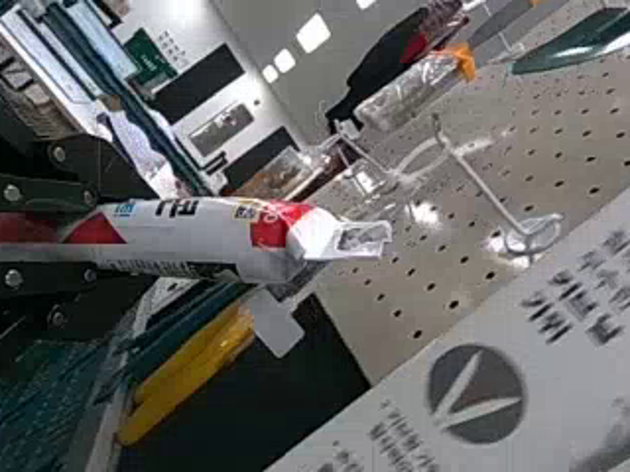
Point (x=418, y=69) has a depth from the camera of 38 cm.
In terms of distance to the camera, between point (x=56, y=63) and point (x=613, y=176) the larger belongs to point (x=56, y=63).
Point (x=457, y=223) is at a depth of 33 cm.
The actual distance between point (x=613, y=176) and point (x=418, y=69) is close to 19 cm.
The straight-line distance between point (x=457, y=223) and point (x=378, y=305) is 9 cm.
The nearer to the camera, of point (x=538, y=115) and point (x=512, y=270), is point (x=512, y=270).
